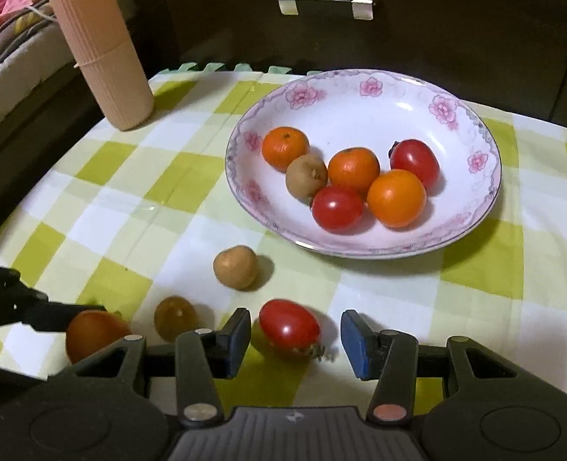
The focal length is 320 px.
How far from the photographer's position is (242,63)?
346 mm

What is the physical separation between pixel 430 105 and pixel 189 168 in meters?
0.202

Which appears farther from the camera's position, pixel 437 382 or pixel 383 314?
pixel 383 314

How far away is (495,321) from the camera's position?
14.6 cm

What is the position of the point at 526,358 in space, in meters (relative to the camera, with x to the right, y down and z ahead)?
(0.132, 0.069, 0.128)

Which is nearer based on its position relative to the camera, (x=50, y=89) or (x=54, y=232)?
(x=54, y=232)

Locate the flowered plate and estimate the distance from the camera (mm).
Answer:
[378, 114], 244 mm

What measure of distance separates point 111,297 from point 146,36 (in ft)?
1.214

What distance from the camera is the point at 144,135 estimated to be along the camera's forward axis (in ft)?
0.970

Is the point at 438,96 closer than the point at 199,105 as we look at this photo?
Yes

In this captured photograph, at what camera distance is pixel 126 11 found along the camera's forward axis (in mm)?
331

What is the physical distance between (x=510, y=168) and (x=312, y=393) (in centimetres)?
21.4

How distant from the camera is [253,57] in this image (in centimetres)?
33.4

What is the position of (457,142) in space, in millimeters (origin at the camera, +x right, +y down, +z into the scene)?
(126, -65, 205)

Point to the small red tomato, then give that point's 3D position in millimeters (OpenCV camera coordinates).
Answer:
[289,327], at (3, 46, 147)

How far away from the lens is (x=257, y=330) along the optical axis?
0.559 feet

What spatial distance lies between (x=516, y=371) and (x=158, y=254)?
0.209 meters

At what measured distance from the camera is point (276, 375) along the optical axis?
0.507ft

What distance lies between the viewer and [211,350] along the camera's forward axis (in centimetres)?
9.9
